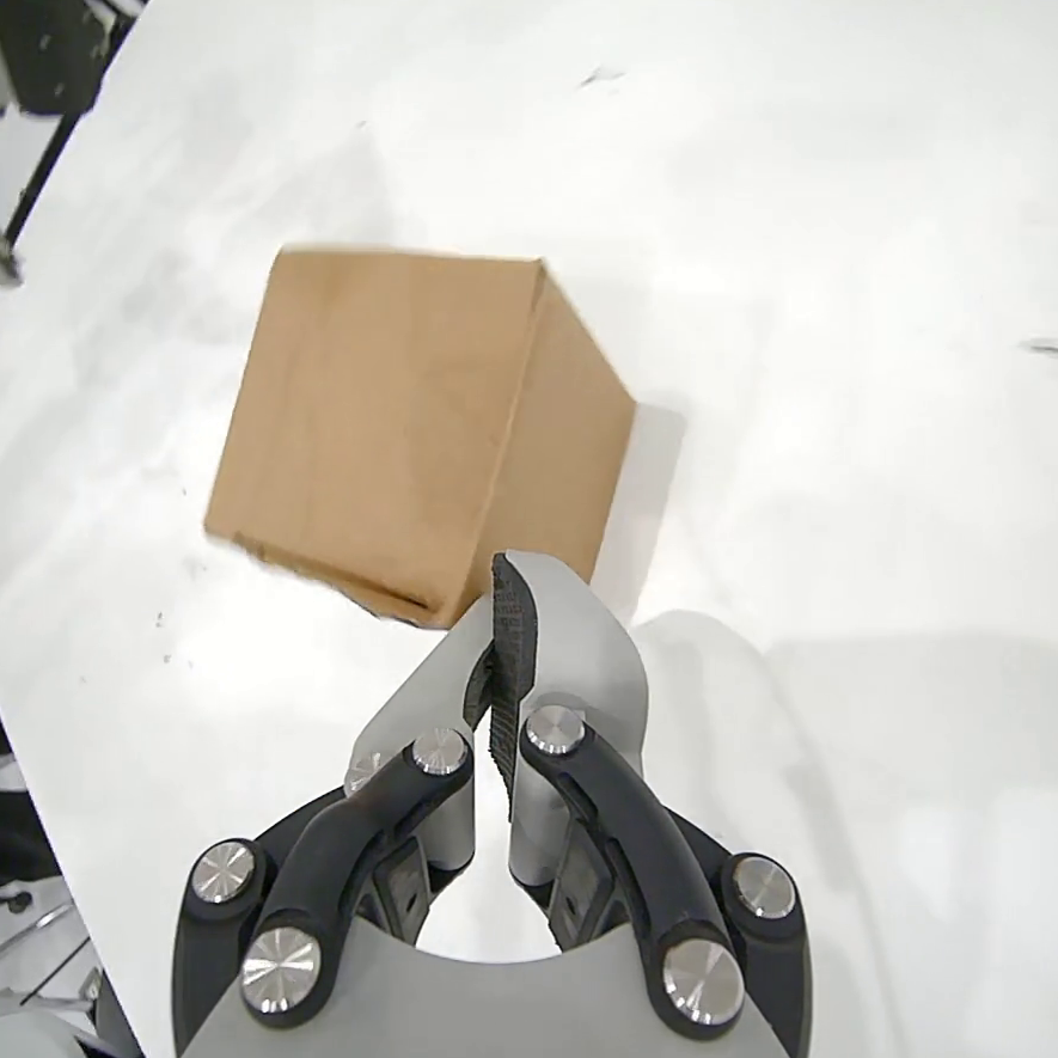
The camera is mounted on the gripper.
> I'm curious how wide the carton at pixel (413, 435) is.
~10.9 cm.
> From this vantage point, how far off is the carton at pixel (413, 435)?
~13.0 cm.
